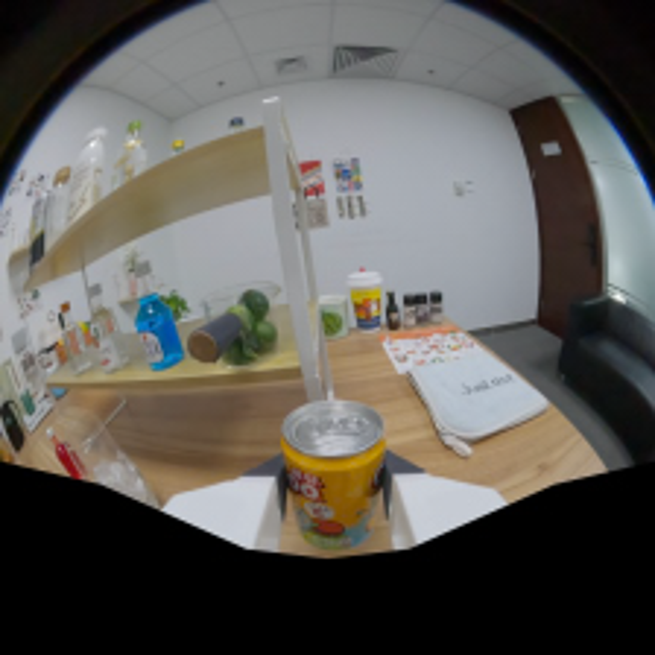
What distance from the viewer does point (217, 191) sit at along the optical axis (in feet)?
0.755

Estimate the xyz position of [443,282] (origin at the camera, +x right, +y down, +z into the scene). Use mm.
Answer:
(983, -403, 2002)

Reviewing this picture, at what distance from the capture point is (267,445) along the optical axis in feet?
1.018

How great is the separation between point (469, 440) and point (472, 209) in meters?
2.221

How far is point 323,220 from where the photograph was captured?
5.986 feet

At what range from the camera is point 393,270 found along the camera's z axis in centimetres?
196.3

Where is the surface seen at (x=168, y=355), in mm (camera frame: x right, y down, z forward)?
(-144, 23, 198)

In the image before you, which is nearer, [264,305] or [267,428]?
[264,305]

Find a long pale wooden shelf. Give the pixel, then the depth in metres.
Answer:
(147, 372), 0.195 metres

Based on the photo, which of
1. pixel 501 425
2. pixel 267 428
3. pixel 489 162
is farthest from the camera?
pixel 489 162

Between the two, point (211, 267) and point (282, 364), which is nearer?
point (282, 364)

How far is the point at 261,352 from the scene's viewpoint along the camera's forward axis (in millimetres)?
191

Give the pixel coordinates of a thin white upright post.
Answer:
(299, 264)

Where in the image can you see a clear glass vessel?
(92, 457)

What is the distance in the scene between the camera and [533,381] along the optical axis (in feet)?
4.334

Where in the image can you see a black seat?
(618,366)

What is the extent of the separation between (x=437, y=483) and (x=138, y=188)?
26.8 cm

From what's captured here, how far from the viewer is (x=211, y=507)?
0.207 feet

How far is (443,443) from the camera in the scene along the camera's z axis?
0.270 metres

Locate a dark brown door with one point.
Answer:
(568,206)

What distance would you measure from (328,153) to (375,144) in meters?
0.389

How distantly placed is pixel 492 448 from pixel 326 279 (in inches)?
72.11
